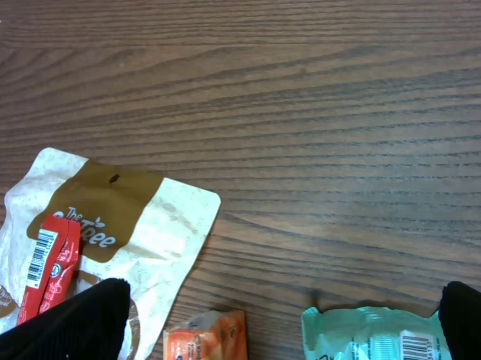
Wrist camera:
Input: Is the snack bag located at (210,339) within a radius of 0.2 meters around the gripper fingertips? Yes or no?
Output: yes
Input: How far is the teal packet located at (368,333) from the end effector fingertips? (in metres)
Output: 0.092 meters
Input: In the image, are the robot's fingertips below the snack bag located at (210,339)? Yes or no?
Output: no
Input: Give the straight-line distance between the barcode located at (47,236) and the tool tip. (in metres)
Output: 0.175 meters
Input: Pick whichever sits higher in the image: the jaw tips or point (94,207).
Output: point (94,207)
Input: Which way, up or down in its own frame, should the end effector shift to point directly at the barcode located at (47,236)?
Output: down
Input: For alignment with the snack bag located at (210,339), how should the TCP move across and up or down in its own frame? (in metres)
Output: 0.035 meters left, 0.059 meters down
